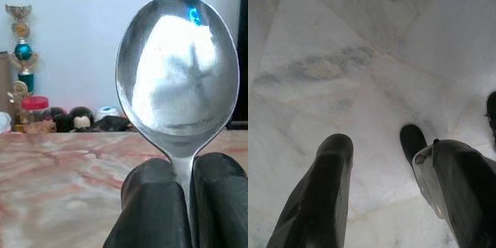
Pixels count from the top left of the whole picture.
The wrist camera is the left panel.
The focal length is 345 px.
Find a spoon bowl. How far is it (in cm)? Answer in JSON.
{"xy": [177, 66], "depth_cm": 11.2}
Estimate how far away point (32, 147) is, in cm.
77.2
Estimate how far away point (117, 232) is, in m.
0.075
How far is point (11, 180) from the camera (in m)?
0.596
